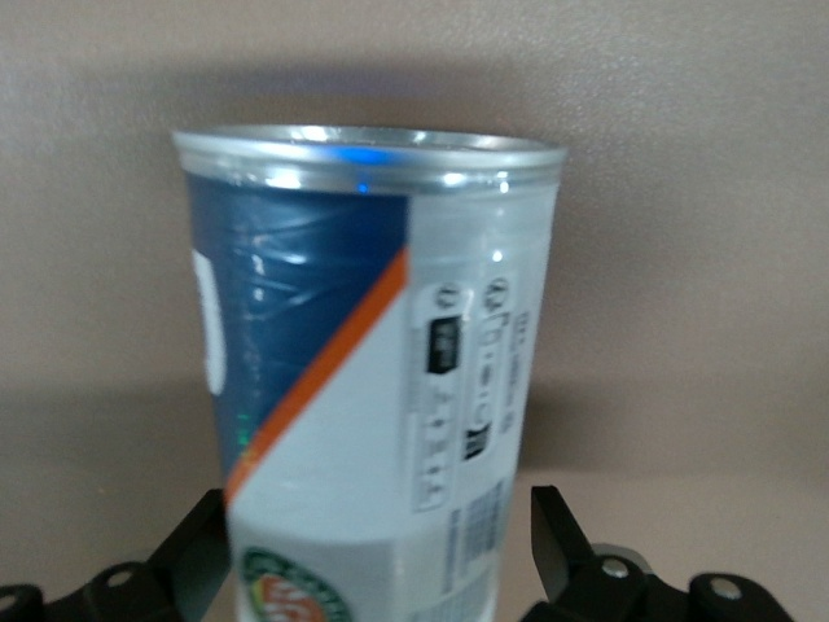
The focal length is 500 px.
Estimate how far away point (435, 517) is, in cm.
10.9
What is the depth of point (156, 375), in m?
0.171
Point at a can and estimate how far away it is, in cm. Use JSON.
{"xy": [374, 377], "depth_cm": 9.6}
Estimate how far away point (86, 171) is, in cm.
14.6
